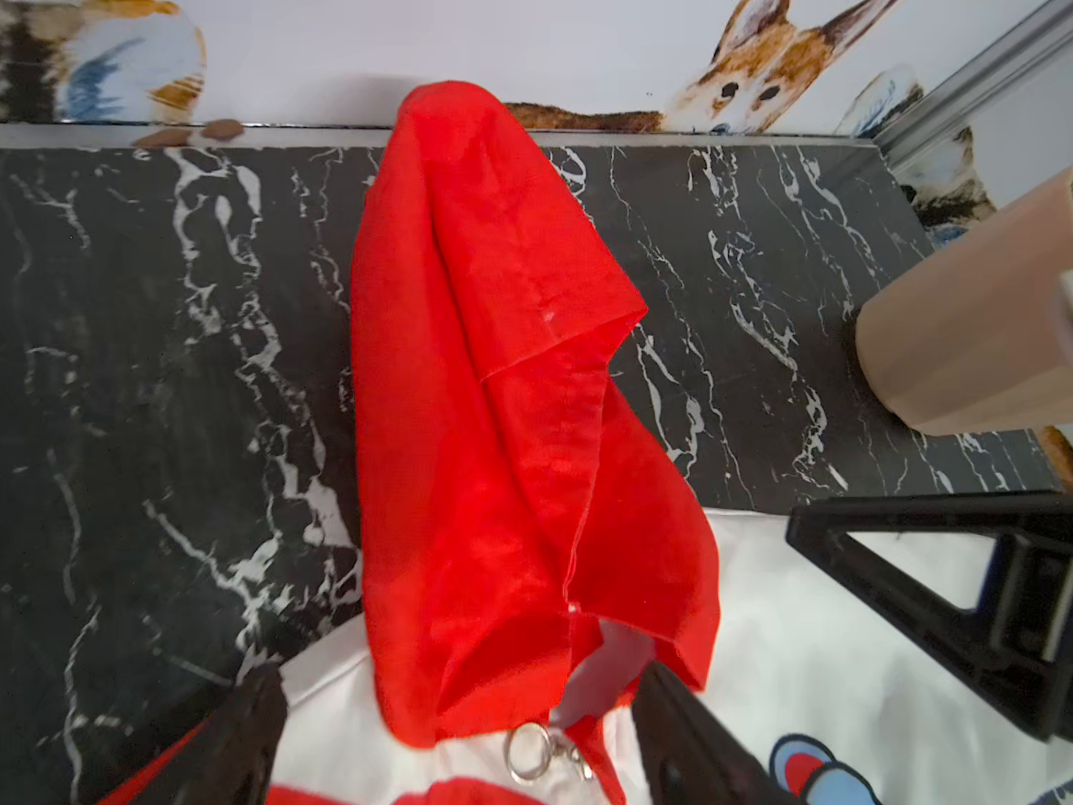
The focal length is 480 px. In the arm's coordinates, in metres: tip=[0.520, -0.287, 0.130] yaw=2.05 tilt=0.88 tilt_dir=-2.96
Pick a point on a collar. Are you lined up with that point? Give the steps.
Collar: at (432, 646)
Going straight down, the gripper lands at: (391, 657)
Error right in the picture ≈ 0.015 m
Error up in the picture ≈ 0.003 m
Picture right, in the arm's axes = (cos(yaw), sin(yaw)) = (cos(2.05), sin(2.05)) = (-0.461, 0.887)
Picture up, in the arm's axes = (-sin(yaw), cos(yaw)) = (-0.887, -0.461)
Move = error right × picture right + error up × picture up = 0.015 × (-0.461, 0.887) + 0.003 × (-0.887, -0.461) = (-0.010, 0.012) m
New position = tip + move = (0.520, -0.287) + (-0.010, 0.012) = (0.510, -0.275) m
Distance to move = √((-0.010)² + 0.012²) = 0.016 m
Lined up (within 0.02 m)? 0.016 < 0.02, so yes
